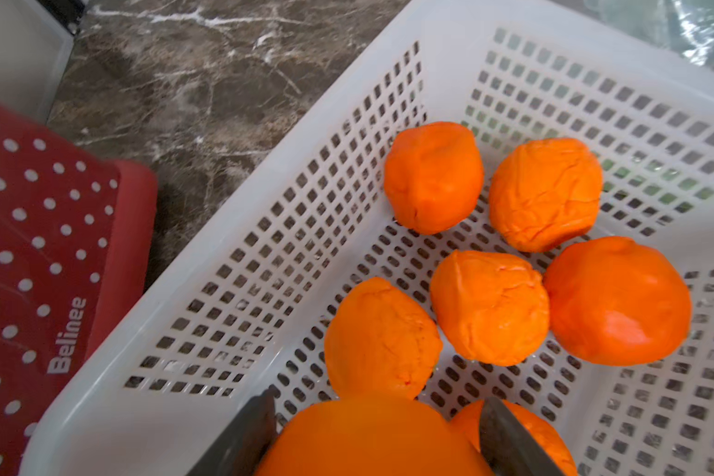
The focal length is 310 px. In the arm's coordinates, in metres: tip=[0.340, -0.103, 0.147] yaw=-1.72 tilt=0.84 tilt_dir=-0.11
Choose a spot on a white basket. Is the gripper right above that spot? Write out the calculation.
White basket: at (202, 248)
Spot straight below the gripper: (380, 393)
Error right in the picture ≈ -0.086 m
Error up in the picture ≈ 0.064 m
Picture right, in the arm's axes = (cos(yaw), sin(yaw)) = (cos(-1.72), sin(-1.72)) = (-0.149, -0.989)
Picture up, in the arm's axes = (-sin(yaw), cos(yaw)) = (0.989, -0.149)
Move = error right × picture right + error up × picture up = -0.086 × (-0.149, -0.989) + 0.064 × (0.989, -0.149) = (0.076, 0.076) m
New position = tip + move = (0.340, -0.103) + (0.076, 0.076) = (0.416, -0.027) m
Length of the move = √(0.076² + 0.076²) = 0.107 m
Lined up (within 0.02 m)? 0.107 ≥ 0.02, so no
